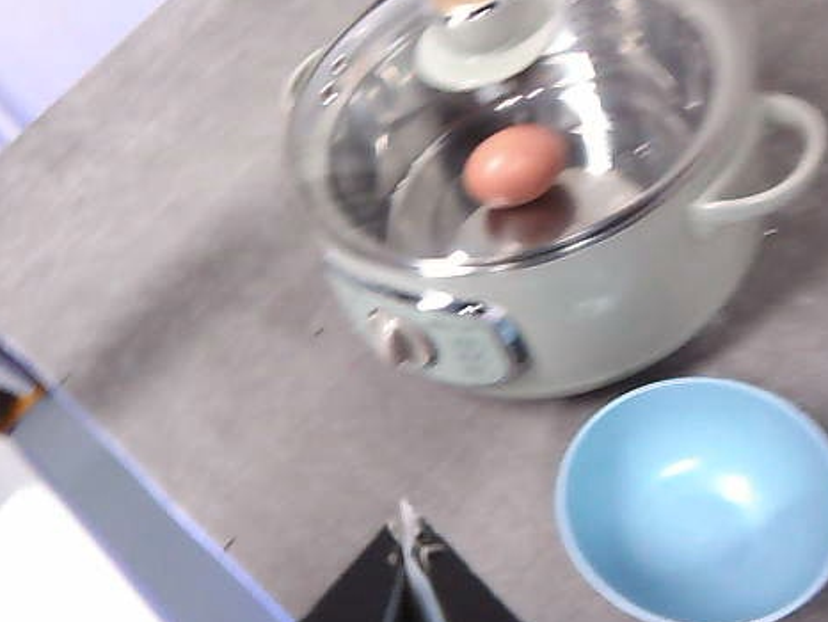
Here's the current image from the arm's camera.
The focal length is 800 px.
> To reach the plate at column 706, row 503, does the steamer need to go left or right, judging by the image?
right
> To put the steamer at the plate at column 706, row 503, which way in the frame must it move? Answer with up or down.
down
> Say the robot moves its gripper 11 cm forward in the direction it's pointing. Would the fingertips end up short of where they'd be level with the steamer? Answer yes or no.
yes
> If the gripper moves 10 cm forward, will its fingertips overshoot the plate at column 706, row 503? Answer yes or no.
no
